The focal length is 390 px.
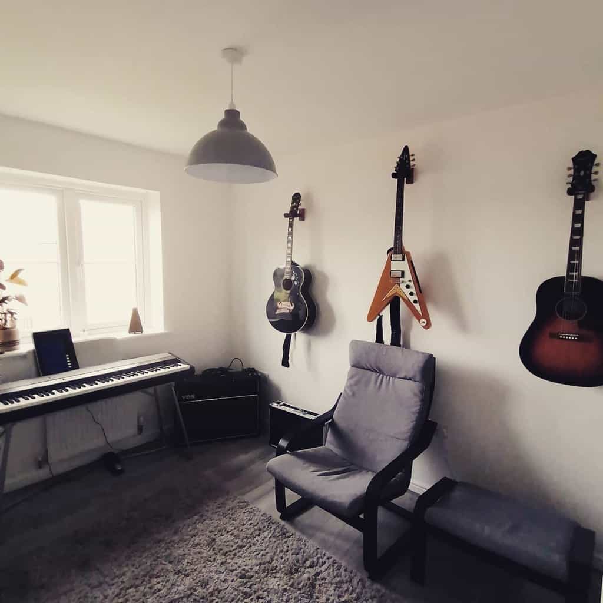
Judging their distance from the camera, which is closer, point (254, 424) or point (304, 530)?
point (304, 530)

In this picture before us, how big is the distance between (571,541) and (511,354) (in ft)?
2.96

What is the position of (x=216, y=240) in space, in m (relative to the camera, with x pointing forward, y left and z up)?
(3.62, 0.79, 0.57)

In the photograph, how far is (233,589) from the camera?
1832mm

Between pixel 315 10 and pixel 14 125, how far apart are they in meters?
2.15

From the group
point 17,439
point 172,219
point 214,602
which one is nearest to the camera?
point 214,602

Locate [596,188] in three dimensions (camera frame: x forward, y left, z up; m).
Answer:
(1.89, -1.43, 0.54)

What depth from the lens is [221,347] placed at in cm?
376

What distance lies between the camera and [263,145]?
5.27 feet

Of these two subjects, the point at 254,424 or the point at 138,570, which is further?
the point at 254,424

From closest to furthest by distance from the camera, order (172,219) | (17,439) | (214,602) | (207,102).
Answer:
(214,602) → (207,102) → (17,439) → (172,219)

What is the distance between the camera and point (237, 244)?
3.69 m

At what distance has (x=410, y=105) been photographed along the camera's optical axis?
7.02ft

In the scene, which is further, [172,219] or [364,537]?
[172,219]

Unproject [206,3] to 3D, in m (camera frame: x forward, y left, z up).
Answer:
(1.30, 0.32, 0.99)

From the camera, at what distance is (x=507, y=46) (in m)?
1.54

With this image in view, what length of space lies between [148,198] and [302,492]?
2.64m

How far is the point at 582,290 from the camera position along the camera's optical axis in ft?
6.25

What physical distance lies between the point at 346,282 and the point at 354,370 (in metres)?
0.66

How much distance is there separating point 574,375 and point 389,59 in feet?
5.68

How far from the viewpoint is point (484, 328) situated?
2.29 meters

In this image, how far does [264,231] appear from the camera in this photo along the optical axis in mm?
3439

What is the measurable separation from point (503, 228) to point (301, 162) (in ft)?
5.29
